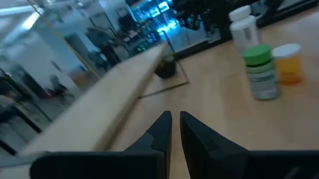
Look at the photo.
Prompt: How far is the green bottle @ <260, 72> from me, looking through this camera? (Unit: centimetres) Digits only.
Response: 27.4

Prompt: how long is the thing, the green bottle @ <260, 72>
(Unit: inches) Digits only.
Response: 4.0

